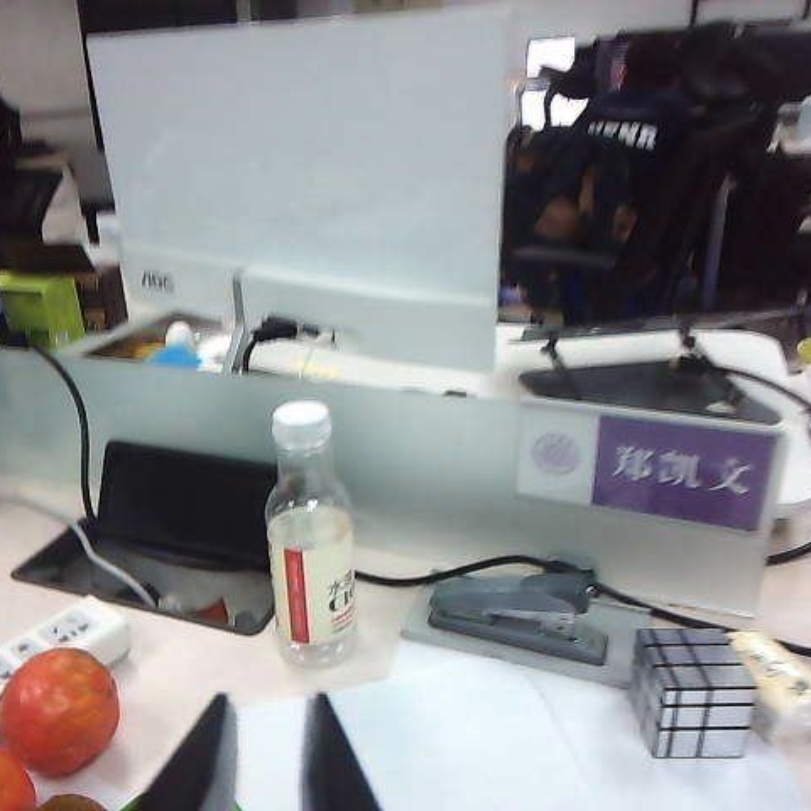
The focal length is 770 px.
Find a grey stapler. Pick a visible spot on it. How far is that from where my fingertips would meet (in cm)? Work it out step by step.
Where the fingertips would meet: pixel (269, 702), depth ≈ 9.6 cm
Grey stapler: pixel (524, 612), depth ≈ 58.4 cm
Ahead = object depth - fingertip depth = 58.4 - 9.6 = 48.8 cm
Right of the fingertips ≈ 14.8 cm
Down from the fingertips ≈ 12.1 cm
Straight-line distance = √(ahead² + right² + down²) = √(48.8² + 14.8² + 12.1²) = 52.4 cm
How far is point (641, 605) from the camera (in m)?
0.63
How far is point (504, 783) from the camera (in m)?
0.48
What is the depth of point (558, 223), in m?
2.98
